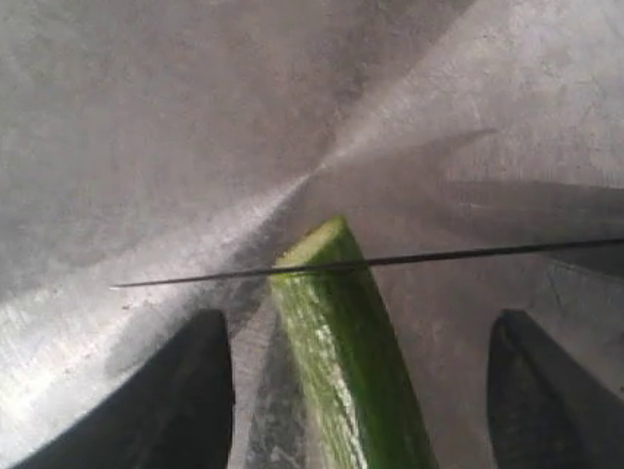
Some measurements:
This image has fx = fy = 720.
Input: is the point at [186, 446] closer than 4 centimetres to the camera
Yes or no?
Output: no
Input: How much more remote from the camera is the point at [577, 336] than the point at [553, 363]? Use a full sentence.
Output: Taking the point at [553, 363] as the reference, the point at [577, 336] is farther away by 8.3 centimetres.
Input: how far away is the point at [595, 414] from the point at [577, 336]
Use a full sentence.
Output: The actual distance between the point at [577, 336] and the point at [595, 414] is close to 10.1 centimetres.
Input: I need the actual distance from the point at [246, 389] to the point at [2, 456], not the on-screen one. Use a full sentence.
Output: Between the point at [246, 389] and the point at [2, 456], the distance is 5.3 centimetres.
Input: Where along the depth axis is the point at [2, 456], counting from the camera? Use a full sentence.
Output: The distance from the camera to the point at [2, 456] is 16.6 centimetres.
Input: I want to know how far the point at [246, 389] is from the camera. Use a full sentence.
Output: The point at [246, 389] appears at a camera distance of 17.0 centimetres.
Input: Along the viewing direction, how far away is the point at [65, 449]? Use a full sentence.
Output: Looking through the camera, the point at [65, 449] is about 8.1 centimetres away.
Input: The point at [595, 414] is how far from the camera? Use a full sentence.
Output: The depth at the point at [595, 414] is 8.5 centimetres.
